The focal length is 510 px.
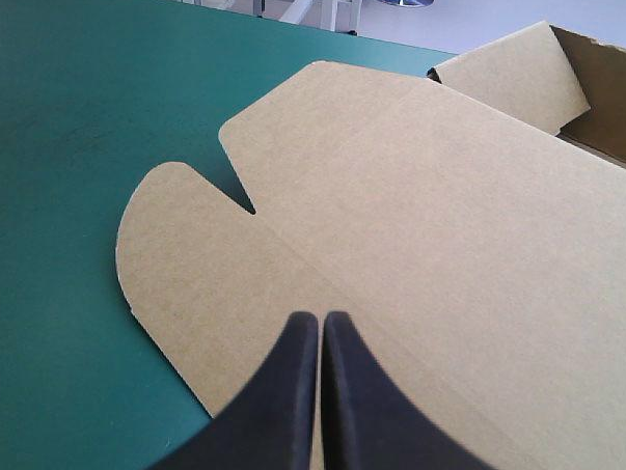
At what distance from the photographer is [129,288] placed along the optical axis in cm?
34.2

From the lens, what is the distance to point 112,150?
46.0 cm

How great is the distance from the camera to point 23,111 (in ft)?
1.628

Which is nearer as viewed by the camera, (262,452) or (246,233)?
(262,452)

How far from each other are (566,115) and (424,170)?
8.73 inches

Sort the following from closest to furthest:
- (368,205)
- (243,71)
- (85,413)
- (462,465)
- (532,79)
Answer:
(462,465) → (85,413) → (368,205) → (532,79) → (243,71)

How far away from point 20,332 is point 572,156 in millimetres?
361

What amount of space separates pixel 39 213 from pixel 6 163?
0.080 meters

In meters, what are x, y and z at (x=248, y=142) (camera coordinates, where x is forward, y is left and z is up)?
(0.405, 0.051, 0.074)

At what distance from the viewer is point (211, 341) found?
303 mm

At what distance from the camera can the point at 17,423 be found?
0.271 metres

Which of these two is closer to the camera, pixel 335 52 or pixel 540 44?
pixel 540 44

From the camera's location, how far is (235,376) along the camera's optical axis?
0.942 ft

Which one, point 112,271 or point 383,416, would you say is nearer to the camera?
point 383,416

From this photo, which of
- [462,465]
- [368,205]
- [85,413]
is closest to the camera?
[462,465]

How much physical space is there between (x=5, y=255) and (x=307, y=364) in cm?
33.7

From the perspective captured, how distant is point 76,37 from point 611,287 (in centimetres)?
64.0

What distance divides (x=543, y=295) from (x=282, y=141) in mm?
215

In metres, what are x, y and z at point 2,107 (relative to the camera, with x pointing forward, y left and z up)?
(0.499, 0.302, 0.124)

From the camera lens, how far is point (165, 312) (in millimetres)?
323

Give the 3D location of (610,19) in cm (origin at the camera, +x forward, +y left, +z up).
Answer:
(265.8, -155.8, 113.1)

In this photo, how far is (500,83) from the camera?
44.5 cm

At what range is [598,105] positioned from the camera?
1.639ft
